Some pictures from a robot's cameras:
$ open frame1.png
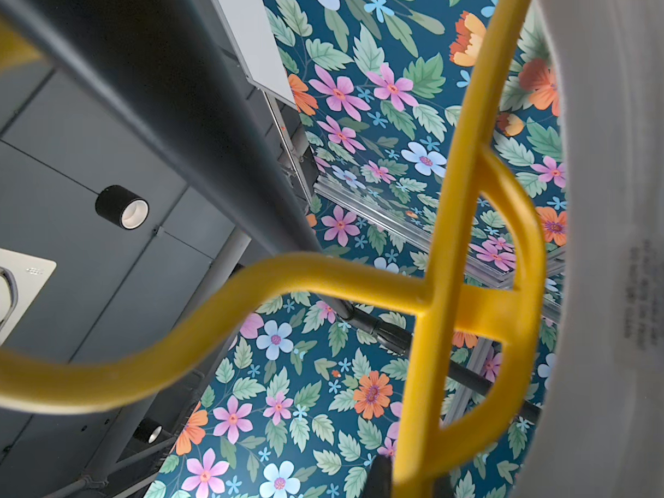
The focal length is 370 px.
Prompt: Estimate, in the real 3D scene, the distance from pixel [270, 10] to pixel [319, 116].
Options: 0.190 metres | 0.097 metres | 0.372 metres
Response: 0.190 metres

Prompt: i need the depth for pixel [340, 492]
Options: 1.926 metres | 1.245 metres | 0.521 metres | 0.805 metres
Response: 0.805 metres

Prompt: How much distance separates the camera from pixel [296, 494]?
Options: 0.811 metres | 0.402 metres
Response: 0.811 metres

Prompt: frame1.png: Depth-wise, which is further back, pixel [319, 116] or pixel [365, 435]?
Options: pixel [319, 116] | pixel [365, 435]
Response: pixel [365, 435]

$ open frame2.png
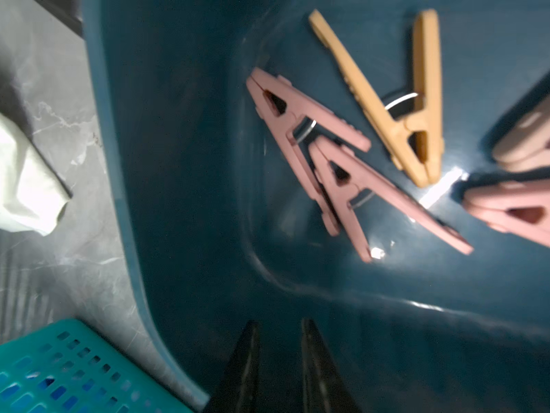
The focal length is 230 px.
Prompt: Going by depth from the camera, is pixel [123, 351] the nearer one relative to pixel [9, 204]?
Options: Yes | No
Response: No

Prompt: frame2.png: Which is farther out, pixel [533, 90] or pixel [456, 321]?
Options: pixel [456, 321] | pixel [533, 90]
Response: pixel [456, 321]

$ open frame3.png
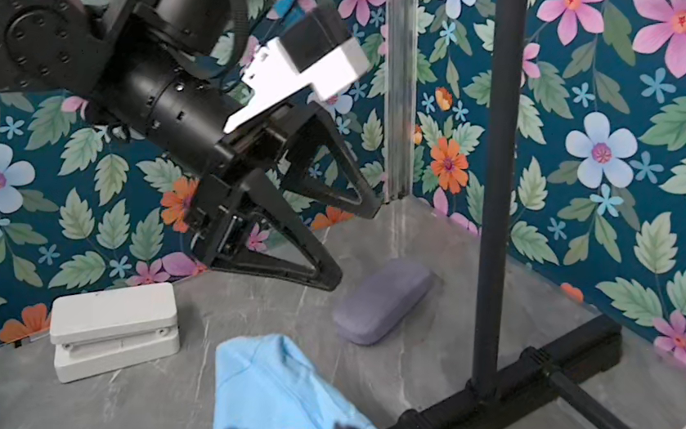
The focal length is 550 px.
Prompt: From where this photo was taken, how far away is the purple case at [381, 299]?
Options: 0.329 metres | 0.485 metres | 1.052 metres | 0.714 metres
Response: 0.714 metres

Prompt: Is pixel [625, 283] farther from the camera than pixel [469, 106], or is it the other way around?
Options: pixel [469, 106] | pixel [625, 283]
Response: pixel [469, 106]

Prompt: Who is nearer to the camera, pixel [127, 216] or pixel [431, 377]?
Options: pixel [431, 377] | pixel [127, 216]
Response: pixel [431, 377]

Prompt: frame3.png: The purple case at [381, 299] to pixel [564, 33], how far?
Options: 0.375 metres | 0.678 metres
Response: 0.375 metres

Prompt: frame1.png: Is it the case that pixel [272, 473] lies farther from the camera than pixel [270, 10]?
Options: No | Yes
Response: Yes

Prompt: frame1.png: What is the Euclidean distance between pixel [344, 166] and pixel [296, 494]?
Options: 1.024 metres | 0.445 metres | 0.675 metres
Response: 0.675 metres

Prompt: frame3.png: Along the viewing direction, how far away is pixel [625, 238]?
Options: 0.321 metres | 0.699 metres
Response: 0.699 metres

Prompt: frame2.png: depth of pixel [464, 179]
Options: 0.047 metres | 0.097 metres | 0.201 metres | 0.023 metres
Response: 0.097 metres

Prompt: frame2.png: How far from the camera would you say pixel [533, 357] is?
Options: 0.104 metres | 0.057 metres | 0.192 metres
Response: 0.104 metres

